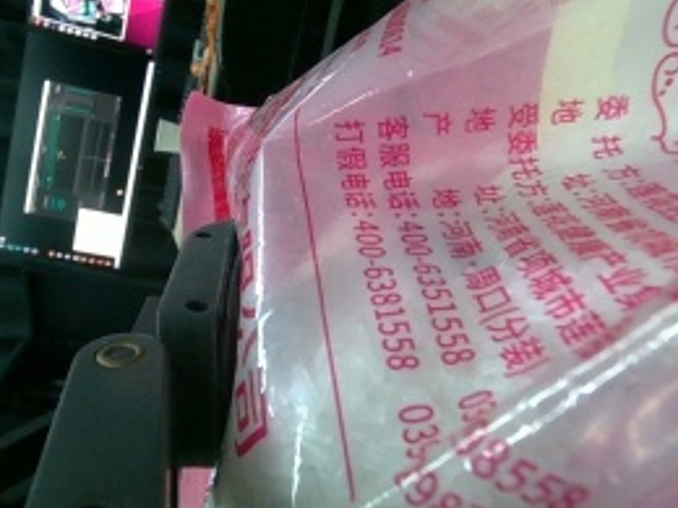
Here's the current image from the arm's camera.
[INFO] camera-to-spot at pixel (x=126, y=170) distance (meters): 1.65
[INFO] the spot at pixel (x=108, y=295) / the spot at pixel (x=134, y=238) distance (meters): 0.29
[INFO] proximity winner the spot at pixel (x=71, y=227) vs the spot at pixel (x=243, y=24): spot at pixel (x=243, y=24)
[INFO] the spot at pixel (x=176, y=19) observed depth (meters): 1.65
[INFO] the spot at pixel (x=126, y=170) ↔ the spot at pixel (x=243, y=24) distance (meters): 0.69
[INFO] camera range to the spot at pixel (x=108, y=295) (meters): 1.84
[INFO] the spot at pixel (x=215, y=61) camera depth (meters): 1.18
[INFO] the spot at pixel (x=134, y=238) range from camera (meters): 1.69
